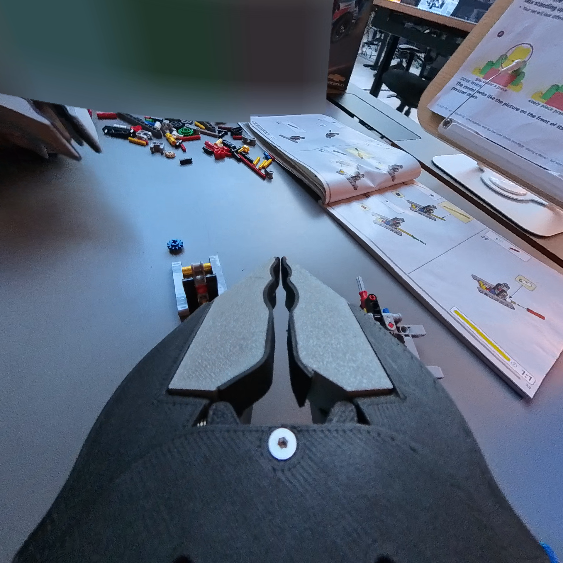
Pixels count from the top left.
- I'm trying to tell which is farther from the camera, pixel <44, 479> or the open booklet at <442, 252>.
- The open booklet at <442, 252>.
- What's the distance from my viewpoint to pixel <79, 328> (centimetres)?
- 16.7 centimetres.
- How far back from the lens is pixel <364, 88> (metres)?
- 3.164 metres.
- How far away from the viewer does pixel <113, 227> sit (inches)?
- 9.0 inches.
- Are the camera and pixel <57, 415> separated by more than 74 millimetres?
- Yes.
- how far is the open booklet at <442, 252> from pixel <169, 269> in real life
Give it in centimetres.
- 29.5 centimetres.
